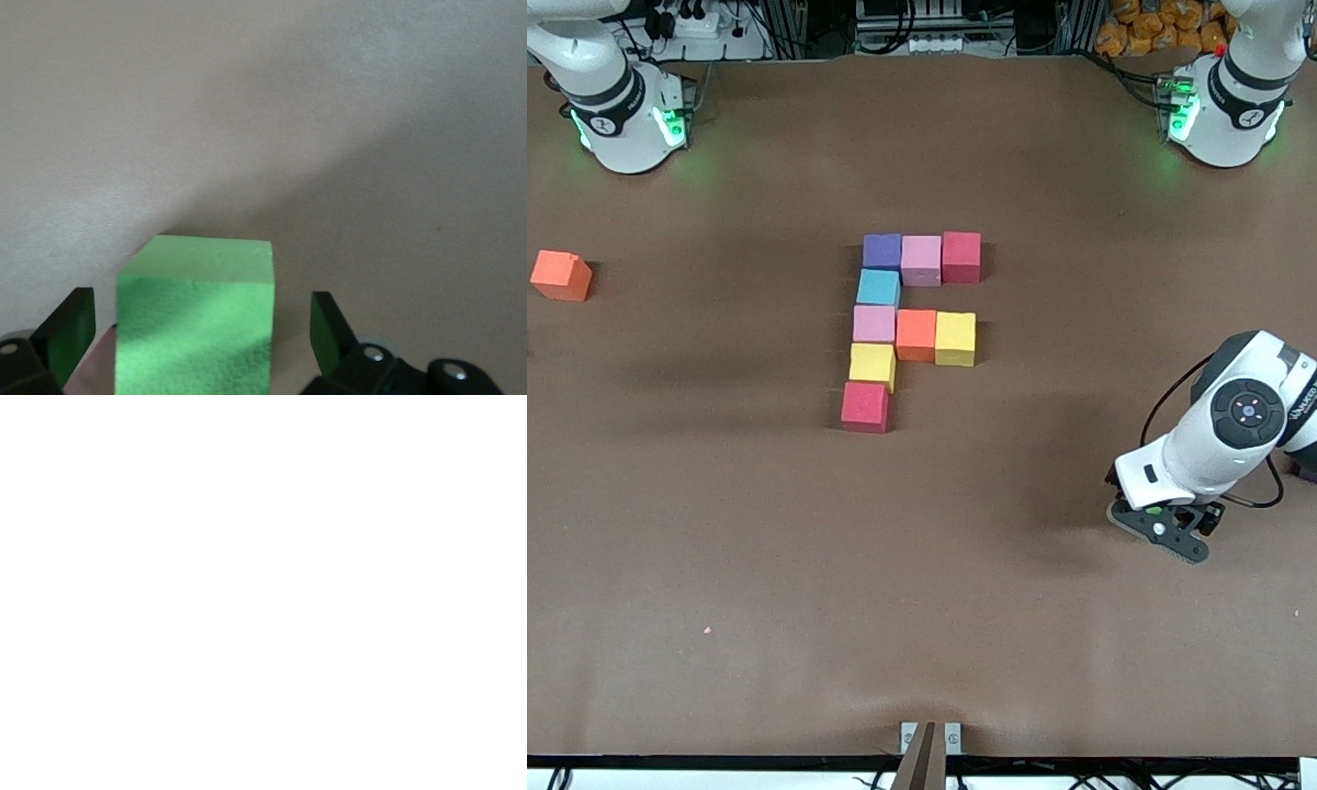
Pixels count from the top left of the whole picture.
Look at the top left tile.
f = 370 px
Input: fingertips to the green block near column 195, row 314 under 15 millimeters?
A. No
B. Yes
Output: A
